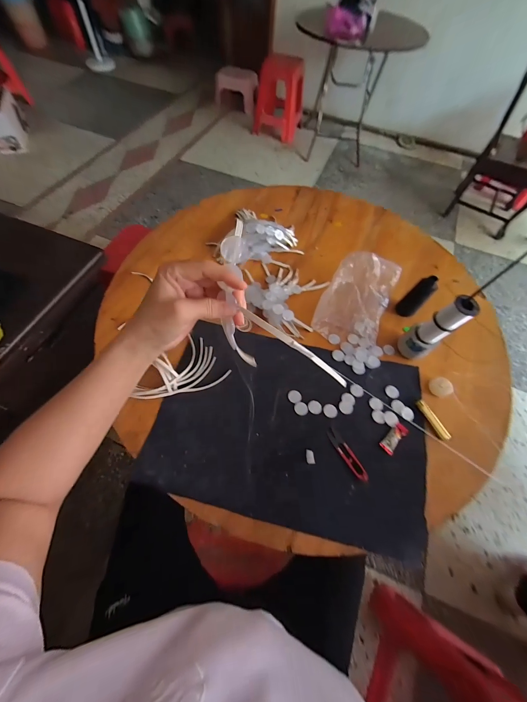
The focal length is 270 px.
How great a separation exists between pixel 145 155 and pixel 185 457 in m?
2.405

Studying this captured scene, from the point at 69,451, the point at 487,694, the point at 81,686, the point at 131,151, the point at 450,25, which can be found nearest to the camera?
the point at 81,686

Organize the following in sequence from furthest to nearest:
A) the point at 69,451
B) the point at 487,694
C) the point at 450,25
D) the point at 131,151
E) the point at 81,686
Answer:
the point at 131,151
the point at 450,25
the point at 487,694
the point at 69,451
the point at 81,686

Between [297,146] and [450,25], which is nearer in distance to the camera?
[450,25]

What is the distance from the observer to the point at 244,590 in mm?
492

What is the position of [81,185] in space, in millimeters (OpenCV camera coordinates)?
(-1225, -1116, 1788)

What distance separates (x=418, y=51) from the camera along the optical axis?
1.645 metres

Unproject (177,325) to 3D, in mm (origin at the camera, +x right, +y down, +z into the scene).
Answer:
(-78, -23, 245)

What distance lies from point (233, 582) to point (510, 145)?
2.839 meters

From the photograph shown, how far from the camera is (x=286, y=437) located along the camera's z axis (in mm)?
510

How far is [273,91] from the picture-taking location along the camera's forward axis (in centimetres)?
206.1

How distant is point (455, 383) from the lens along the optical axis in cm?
60.9

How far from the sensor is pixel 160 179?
1.810 meters

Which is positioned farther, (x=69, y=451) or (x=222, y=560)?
(x=222, y=560)

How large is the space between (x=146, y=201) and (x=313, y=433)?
188.6cm

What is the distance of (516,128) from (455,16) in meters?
0.744

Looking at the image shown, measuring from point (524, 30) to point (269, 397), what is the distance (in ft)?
6.954

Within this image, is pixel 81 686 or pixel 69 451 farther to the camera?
pixel 69 451

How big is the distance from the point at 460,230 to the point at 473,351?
5.282 feet

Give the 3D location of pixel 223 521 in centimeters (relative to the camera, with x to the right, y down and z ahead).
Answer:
(-6.6, 27.8, 44.6)

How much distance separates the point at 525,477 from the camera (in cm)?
121.3

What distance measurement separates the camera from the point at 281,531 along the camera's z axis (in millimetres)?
447

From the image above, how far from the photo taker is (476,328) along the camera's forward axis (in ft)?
2.068
